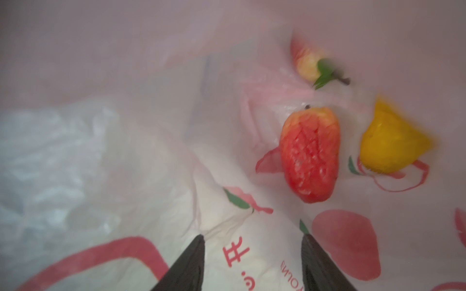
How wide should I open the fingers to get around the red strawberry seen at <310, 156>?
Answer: Approximately 0.046m.
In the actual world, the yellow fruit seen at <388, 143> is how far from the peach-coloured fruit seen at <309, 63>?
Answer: approx 0.093m
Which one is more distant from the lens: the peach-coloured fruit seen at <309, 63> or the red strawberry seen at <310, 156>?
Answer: The farther one is the peach-coloured fruit.
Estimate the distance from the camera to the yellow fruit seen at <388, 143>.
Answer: It's 0.127m away.
